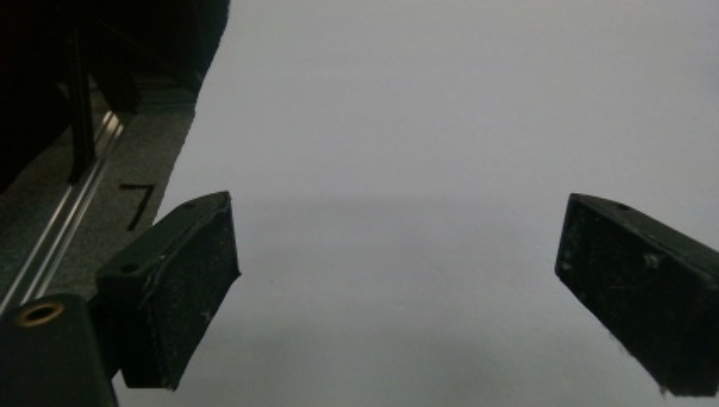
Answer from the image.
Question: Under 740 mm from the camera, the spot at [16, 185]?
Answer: no

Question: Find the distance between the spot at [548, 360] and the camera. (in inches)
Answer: It's roughly 6.1 in from the lens.

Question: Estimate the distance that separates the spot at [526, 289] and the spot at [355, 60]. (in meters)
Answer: approx 0.205 m

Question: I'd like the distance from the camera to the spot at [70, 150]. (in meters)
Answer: About 1.408 m.

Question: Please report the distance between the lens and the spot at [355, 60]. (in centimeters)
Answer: Maybe 28.4 cm.

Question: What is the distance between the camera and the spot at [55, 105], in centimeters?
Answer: About 113.3 cm from the camera.

